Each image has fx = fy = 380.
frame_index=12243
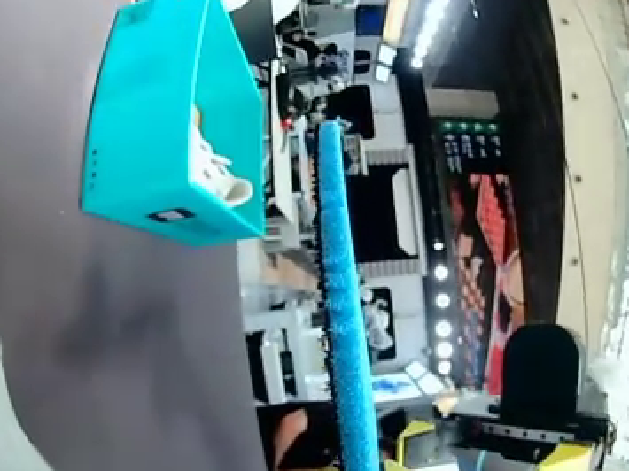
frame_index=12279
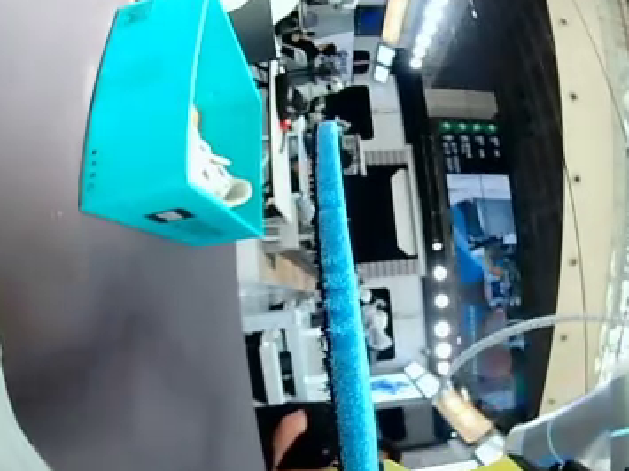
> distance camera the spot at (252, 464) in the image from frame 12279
about 2.6 ft
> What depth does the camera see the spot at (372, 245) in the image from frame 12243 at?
about 21.7 ft
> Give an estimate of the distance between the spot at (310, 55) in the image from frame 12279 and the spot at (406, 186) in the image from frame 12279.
about 9.6 ft
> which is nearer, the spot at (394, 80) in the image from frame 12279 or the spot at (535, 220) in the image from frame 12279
the spot at (535, 220) in the image from frame 12279
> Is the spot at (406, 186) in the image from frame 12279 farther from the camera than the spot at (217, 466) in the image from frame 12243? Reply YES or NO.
YES
